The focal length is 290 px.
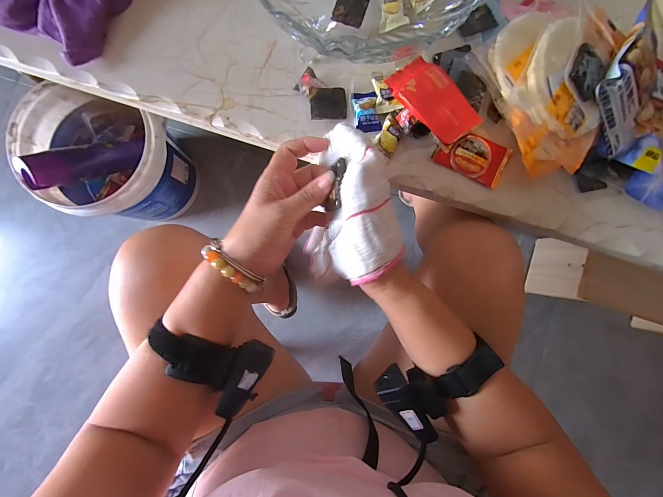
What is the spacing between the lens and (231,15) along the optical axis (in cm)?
34.0

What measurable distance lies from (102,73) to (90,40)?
3.2 centimetres

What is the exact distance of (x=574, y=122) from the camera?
0.28 metres

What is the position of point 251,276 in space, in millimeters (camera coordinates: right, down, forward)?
(-72, 26, 266)

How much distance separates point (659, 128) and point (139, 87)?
562mm

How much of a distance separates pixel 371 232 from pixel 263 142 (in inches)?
7.65

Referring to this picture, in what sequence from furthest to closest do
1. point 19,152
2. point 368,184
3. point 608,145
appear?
point 19,152 → point 608,145 → point 368,184

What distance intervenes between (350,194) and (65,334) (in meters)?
0.94

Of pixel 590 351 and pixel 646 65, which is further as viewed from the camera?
pixel 590 351

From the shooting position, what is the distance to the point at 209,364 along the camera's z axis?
0.27m

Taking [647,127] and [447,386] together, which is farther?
[647,127]

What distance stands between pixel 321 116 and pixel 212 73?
0.452 feet

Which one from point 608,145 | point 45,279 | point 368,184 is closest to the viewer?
point 368,184

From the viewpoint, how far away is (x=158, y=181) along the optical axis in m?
0.60

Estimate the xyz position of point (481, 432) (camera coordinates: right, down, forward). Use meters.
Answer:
(0.132, 0.161, 0.257)

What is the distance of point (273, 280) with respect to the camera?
63.3 cm

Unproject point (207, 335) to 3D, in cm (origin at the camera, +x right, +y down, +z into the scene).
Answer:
(-11.4, 8.0, 26.8)

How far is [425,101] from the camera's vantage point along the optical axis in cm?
30.6

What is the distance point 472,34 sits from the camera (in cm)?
33.6

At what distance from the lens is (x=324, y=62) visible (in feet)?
1.13

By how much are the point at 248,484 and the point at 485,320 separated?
24.3cm

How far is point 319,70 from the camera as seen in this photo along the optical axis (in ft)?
1.11

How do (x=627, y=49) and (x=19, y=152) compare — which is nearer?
(x=627, y=49)
